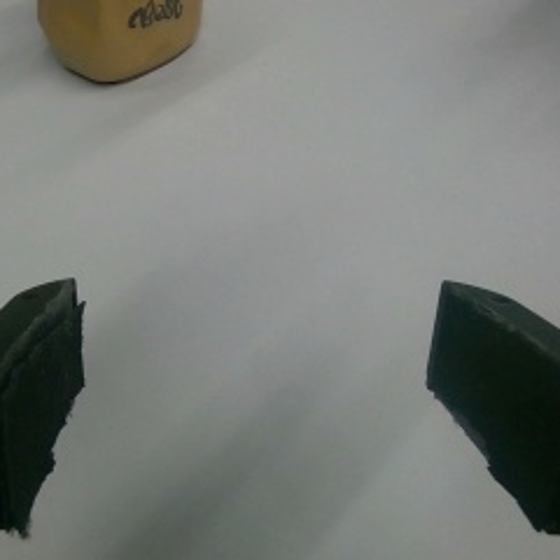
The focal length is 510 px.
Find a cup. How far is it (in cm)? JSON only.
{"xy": [120, 36], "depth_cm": 23.7}
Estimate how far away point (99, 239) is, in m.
0.209
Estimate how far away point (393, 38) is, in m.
0.290
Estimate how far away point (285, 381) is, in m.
0.179
